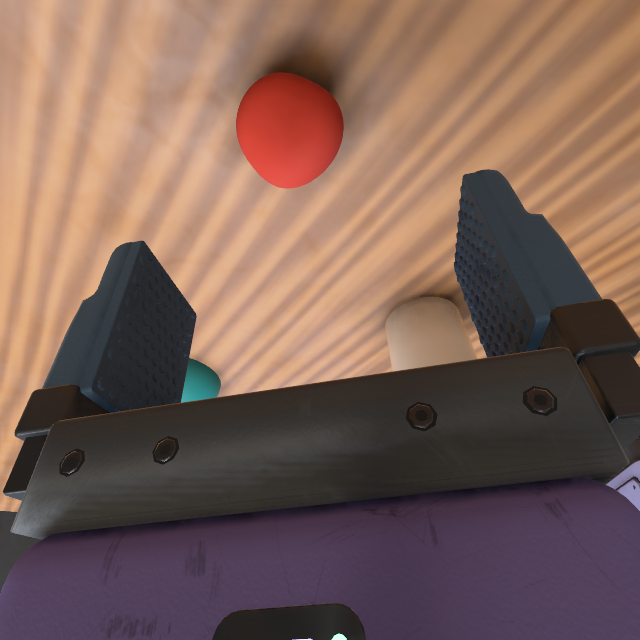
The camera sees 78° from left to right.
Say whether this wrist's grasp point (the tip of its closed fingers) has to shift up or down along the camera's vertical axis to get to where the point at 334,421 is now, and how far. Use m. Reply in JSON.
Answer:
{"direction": "down", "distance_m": 0.038}

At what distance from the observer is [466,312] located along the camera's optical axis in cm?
34.5

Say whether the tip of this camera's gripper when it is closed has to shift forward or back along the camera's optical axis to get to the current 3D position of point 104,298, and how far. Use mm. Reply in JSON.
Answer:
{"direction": "back", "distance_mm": 24}

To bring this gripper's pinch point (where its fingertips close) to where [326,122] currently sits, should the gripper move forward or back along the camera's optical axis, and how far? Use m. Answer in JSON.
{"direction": "forward", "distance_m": 0.040}

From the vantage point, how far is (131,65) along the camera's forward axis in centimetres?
18.5

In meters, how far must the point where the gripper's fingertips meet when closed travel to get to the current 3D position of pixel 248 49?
0.12

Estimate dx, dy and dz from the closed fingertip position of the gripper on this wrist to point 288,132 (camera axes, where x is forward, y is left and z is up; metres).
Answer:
(0.039, 0.010, 0.059)

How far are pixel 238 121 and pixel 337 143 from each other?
0.05 m

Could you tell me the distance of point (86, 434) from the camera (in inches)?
2.86

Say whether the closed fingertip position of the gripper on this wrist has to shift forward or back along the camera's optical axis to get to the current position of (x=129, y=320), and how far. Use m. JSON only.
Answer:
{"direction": "back", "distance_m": 0.024}

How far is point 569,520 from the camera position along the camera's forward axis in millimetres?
49

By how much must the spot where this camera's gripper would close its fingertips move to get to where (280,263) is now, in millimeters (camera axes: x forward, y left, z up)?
(159, 25, 20)

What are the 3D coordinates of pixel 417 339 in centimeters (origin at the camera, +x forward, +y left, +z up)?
(30.0, -7.4, -1.5)

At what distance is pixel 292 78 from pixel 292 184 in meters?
0.04

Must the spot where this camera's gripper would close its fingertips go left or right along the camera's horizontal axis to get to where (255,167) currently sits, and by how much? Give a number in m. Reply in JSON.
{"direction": "left", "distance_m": 0.027}

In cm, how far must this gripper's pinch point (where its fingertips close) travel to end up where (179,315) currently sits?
4.9

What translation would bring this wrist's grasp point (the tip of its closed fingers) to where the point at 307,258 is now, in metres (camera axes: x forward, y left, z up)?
(0.156, 0.005, 0.023)

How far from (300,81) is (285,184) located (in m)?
0.04

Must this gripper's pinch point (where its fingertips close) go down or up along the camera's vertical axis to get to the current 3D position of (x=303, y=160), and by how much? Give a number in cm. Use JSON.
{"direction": "up", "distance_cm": 4.9}

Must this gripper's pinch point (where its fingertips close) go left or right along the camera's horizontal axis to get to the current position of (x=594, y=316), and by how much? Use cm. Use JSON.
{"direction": "right", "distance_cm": 5.4}
